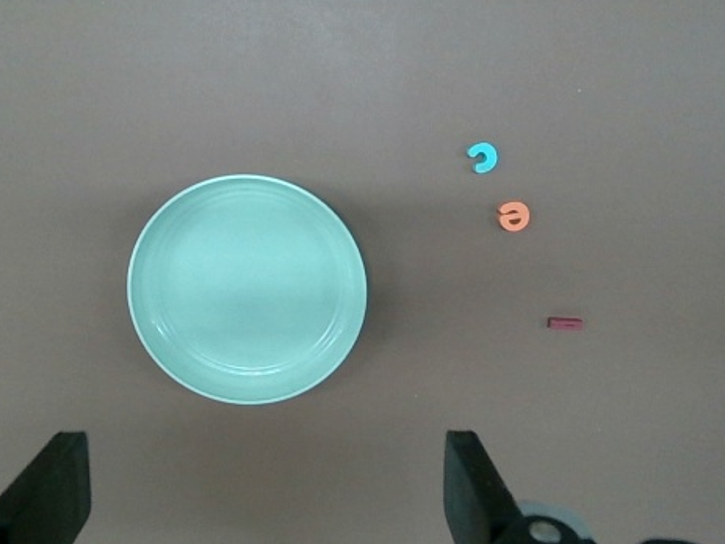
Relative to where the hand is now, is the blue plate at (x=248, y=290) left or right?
left
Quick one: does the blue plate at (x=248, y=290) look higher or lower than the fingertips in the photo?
higher
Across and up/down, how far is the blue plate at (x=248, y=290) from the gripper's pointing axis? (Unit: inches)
left 1.6 in, down 1.3 in
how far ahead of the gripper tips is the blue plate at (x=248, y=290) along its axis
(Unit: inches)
approximately 14.0 in
